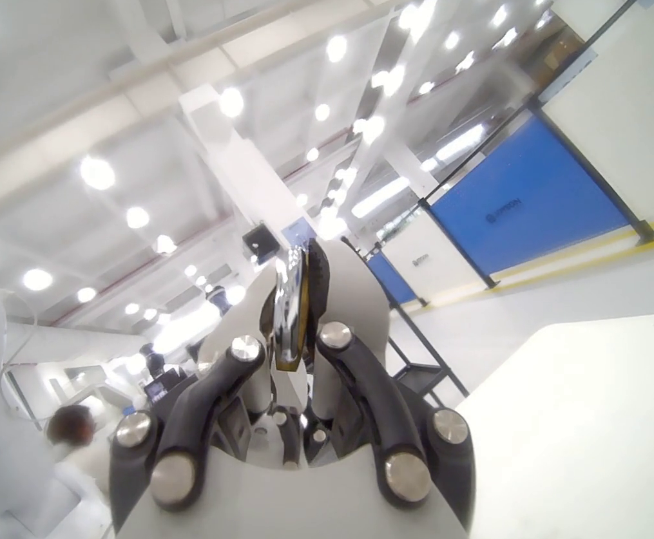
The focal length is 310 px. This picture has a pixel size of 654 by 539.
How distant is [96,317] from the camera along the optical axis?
5705 millimetres

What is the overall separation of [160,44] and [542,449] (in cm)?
411.6

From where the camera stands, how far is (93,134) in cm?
287.2

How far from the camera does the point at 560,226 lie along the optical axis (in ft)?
7.686

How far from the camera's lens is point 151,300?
19.963ft

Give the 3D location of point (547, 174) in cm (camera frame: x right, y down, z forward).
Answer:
(151.7, -65.6, 216.9)

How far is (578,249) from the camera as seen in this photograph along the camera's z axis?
2.382m

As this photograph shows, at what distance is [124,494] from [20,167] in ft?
13.278

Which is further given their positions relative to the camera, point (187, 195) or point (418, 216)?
point (187, 195)

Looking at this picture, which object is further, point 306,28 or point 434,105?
point 434,105

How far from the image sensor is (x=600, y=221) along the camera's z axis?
2090 millimetres

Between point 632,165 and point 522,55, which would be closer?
point 632,165

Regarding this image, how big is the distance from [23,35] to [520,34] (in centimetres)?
718.1

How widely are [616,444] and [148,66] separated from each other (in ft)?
13.645

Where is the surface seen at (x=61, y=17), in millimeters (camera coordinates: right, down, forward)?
(-2243, -2146, 2270)

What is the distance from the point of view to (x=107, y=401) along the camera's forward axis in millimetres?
5225

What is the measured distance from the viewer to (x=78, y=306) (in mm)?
5383

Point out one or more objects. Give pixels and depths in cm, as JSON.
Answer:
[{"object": "lock", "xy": [287, 321], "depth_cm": 10.2}]
